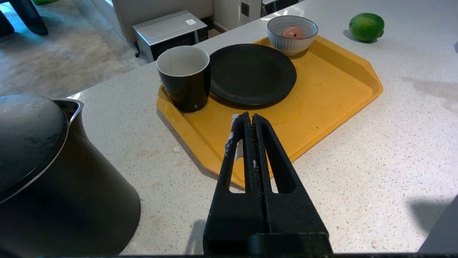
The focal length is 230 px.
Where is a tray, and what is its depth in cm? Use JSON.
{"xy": [337, 86], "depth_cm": 50.0}
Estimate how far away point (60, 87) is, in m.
1.75
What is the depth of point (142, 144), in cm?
41.0
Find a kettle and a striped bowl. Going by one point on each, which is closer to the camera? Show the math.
Kettle: pixel (70, 200), depth ≈ 21.0 cm
Striped bowl: pixel (290, 46), depth ≈ 52.6 cm
Comparison: 21.0 < 52.6
Closer: kettle
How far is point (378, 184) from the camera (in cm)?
35.9
